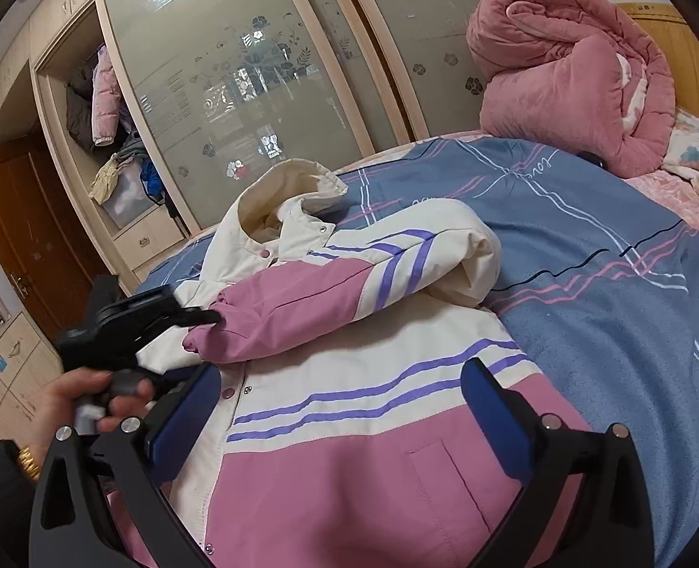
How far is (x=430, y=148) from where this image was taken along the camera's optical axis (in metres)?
0.773

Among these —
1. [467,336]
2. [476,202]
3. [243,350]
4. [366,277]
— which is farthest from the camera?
[476,202]

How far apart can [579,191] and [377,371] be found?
1.364 ft

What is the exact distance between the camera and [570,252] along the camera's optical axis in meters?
0.245

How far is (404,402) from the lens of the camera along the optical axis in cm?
18.1

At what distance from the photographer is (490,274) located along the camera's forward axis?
0.678 feet

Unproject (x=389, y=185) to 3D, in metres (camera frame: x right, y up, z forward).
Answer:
(0.095, 0.235, 0.654)

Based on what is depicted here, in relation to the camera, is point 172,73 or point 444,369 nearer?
point 444,369

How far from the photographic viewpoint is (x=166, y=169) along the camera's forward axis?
94.1 centimetres

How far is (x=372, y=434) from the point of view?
0.169m

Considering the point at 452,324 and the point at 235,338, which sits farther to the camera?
the point at 235,338

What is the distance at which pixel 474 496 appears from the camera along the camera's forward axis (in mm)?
113

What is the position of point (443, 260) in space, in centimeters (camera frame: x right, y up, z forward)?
(6.9, 1.7, 20.3)

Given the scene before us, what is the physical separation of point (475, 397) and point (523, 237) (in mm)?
276

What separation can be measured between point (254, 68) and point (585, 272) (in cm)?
112.0

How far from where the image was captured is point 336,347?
0.825 ft

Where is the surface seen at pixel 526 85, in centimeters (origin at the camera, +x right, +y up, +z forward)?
(42.9, 47.2, 47.0)

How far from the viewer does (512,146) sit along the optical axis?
52.2cm

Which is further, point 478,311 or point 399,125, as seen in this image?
point 399,125

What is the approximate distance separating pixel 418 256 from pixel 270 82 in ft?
3.274

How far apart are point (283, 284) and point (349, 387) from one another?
11.6cm

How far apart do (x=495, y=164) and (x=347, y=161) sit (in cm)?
60.8

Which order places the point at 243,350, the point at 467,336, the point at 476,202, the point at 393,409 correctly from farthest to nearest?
the point at 476,202 > the point at 243,350 > the point at 467,336 > the point at 393,409
